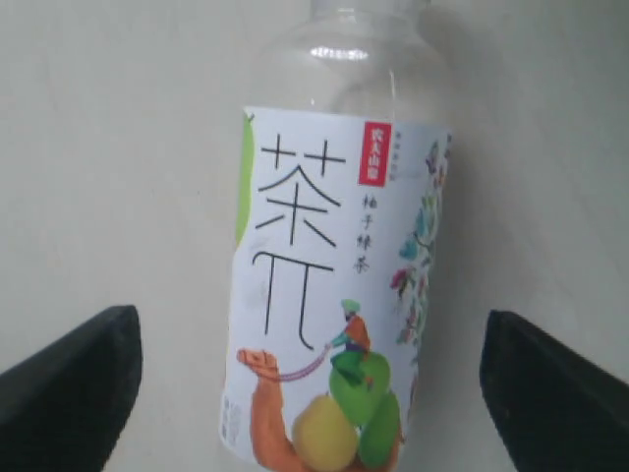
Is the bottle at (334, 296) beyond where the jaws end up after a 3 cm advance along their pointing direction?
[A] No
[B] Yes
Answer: [A] No
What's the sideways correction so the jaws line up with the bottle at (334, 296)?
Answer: 0.4 cm right
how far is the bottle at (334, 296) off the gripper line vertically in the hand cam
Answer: 0.3 cm up
